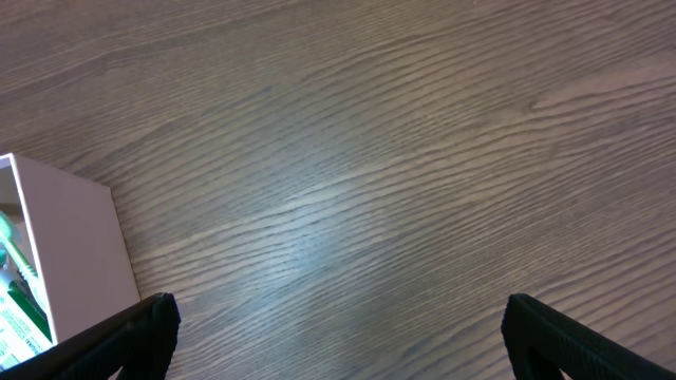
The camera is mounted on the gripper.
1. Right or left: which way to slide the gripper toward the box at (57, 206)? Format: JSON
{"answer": "left"}
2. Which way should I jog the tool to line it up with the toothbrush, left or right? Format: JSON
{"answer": "left"}
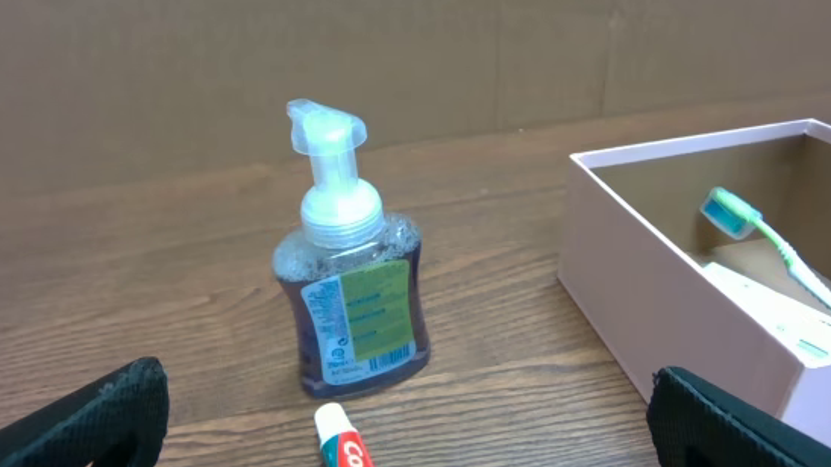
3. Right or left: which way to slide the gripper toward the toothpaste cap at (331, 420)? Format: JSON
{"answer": "left"}
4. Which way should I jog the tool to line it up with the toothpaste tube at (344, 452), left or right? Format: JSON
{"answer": "left"}
